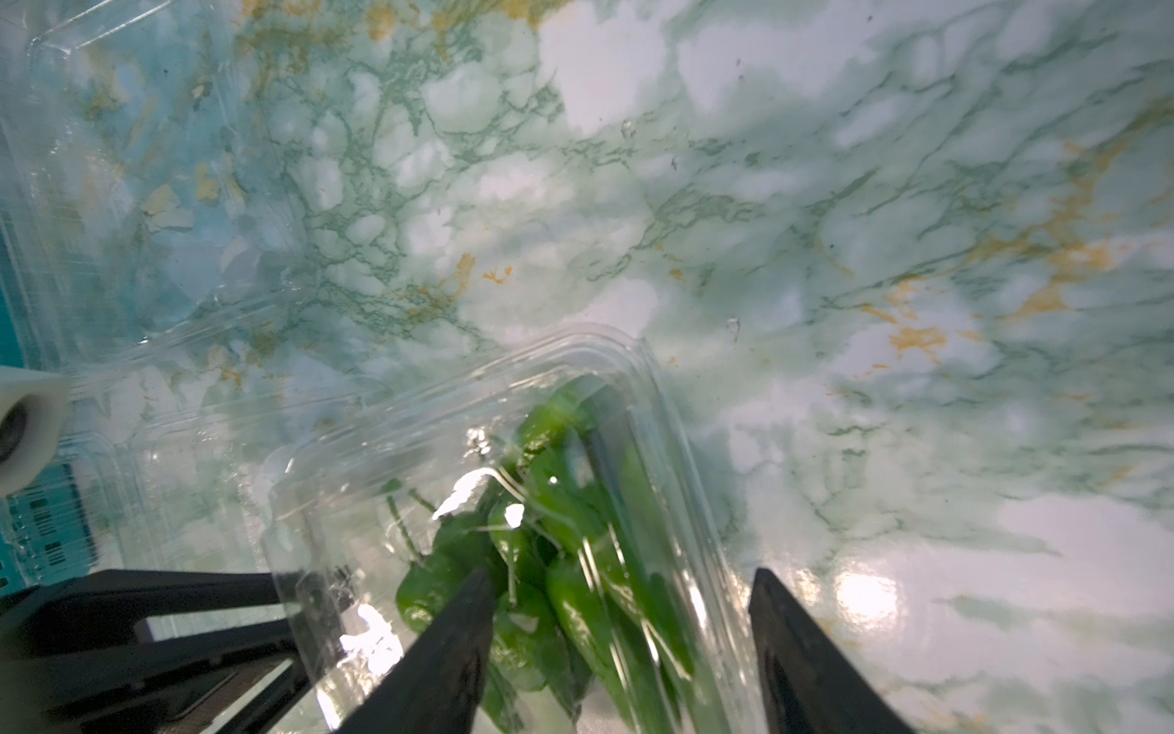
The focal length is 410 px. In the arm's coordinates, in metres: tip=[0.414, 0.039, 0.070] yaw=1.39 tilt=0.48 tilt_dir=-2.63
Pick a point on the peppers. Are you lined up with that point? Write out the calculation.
Peppers: at (558, 558)
Spot straight below the gripper: (657, 492)
Gap right in the image ≈ -0.024 m
Gap up in the image ≈ -0.009 m
Image right, in the arm's axes = (cos(yaw), sin(yaw)) = (cos(1.39), sin(1.39)) = (0.180, 0.984)
Image up, in the arm's axes = (-sin(yaw), cos(yaw)) = (-0.984, 0.180)
Move = gap right × image right + gap up × image up = -0.024 × (0.180, 0.984) + (-0.009) × (-0.984, 0.180) = (0.005, -0.025) m
Goal = tip + move = (0.414, 0.039) + (0.005, -0.025) = (0.419, 0.014) m
Distance to move = √(0.005² + (-0.025)²) = 0.025 m
Lined up (within 0.02 m)? 0.025 ≥ 0.02, so no
